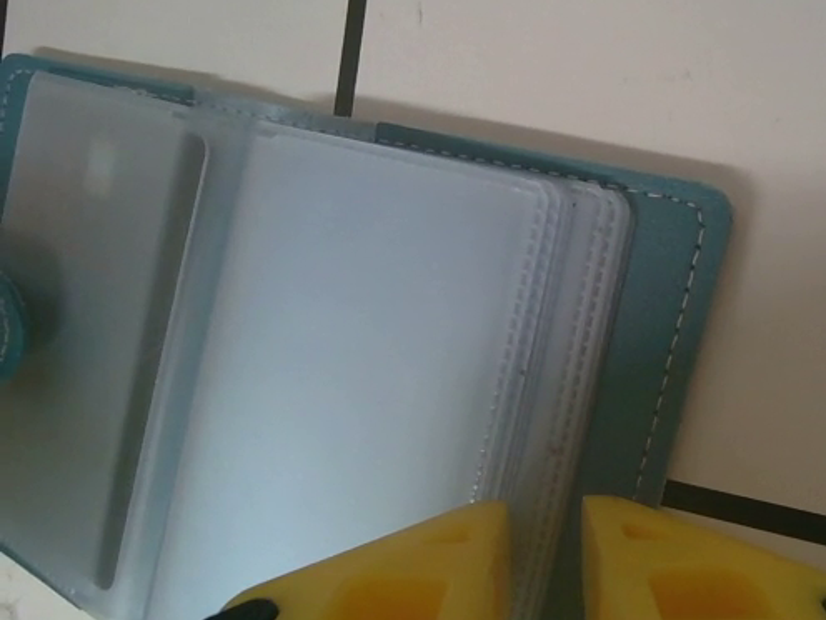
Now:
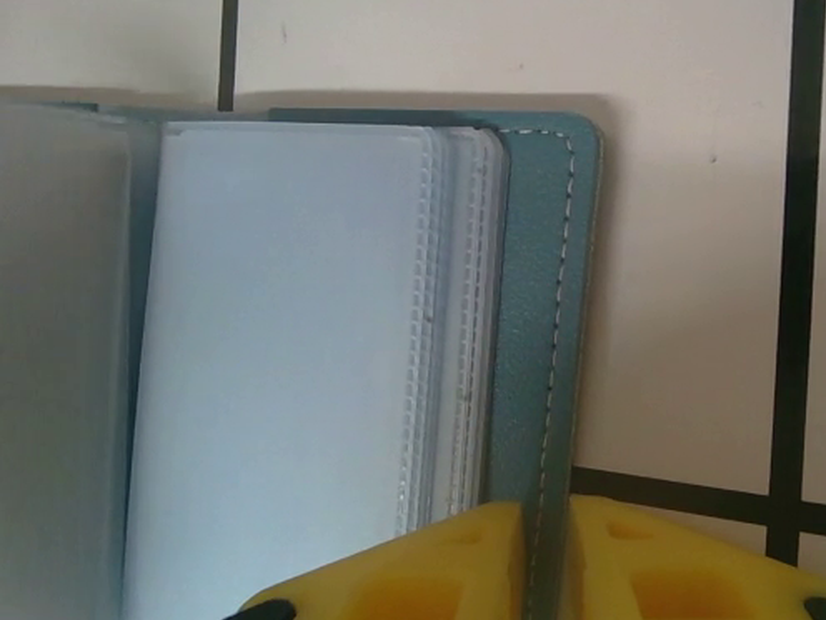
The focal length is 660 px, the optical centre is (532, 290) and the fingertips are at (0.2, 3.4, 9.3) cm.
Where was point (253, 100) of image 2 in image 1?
[365, 108]
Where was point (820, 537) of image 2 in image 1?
out of view
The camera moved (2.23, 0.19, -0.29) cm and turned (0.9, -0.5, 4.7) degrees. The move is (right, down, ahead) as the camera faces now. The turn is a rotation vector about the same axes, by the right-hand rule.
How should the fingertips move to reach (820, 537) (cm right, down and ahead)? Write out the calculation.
Same point in image 1: out of view, so can't triangulate
Depth by eye ≈ 8.2 cm
Right of the camera = (x − centre x) × depth / focal length = (820 − 532) × 8.2 / 660 = 3.6 cm
Down from the camera = (y − centre y) × depth / focal length = (537 − 290) × 8.2 / 660 = 3.1 cm
From the fingertips = (right, down, depth) − fingertips = (3.6, 3.1, 8.2) − (0.2, 3.4, 9.3) = (3.4, -0.3, -1.1) cm
Between the fingers? maybe
